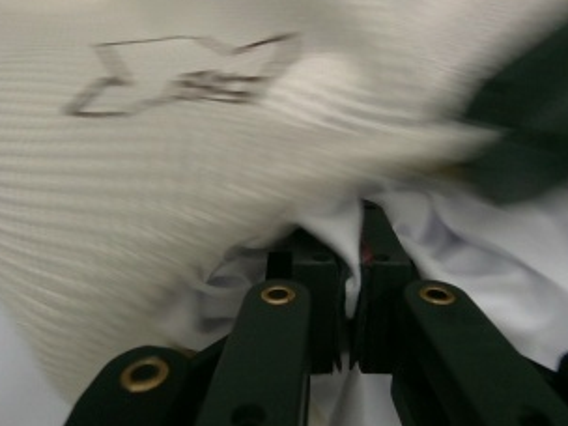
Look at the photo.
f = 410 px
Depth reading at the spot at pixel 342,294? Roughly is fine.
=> Approximately 81mm
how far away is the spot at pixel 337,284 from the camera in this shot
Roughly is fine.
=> Approximately 79mm
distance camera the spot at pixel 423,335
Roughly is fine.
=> Approximately 62mm
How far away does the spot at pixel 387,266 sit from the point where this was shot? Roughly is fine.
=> Approximately 75mm
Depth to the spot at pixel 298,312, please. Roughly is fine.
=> Approximately 66mm
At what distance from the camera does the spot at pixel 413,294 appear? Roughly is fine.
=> Approximately 69mm
